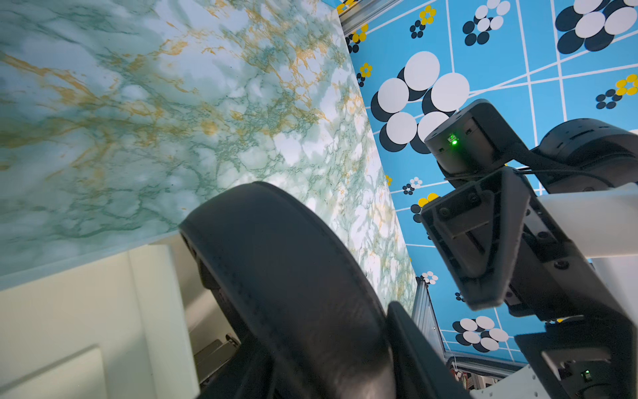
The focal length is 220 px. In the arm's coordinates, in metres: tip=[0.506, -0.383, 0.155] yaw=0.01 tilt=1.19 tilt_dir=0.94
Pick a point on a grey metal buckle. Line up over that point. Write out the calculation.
Grey metal buckle: at (214, 348)
Going straight down, the gripper lands at: (177, 299)
Gap right in the picture: about 0.031 m
Gap up in the picture: about -0.034 m
Picture right, in the arm's axes = (cos(yaw), sin(yaw)) = (cos(0.01), sin(0.01)) = (1.000, 0.010)
Picture up, in the arm's axes = (-sin(yaw), cos(yaw)) = (-0.010, 1.000)
Move = gap right * picture right + gap up * picture up = 0.031 * (1.000, 0.010) + (-0.034) * (-0.010, 1.000) = (0.031, -0.034) m
Goal = tip + move = (0.506, -0.383) + (0.031, -0.034) = (0.537, -0.417) m
Length of the move = sqrt(0.031^2 + (-0.034)^2) = 0.046 m
Lined up already (within 0.02 m)? 0.046 >= 0.02, so no
